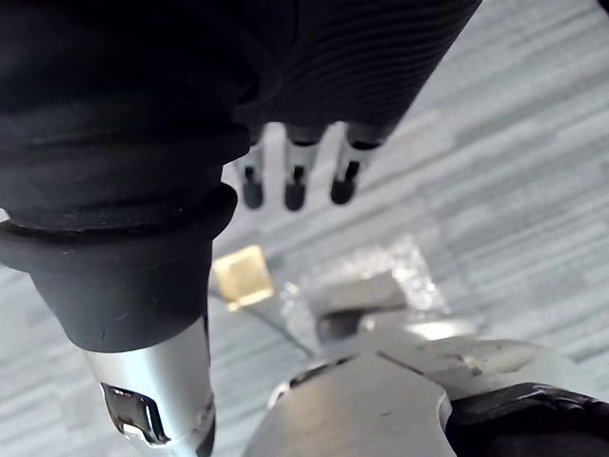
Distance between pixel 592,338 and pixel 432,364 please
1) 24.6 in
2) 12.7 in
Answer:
1
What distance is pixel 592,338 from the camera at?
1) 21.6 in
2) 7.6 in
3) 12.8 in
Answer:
1
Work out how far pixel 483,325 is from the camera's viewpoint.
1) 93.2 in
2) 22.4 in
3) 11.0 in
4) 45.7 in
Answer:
2
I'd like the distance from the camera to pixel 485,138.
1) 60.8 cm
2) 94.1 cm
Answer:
1
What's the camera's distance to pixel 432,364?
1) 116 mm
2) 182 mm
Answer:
2
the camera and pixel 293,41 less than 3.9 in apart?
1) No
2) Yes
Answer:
2
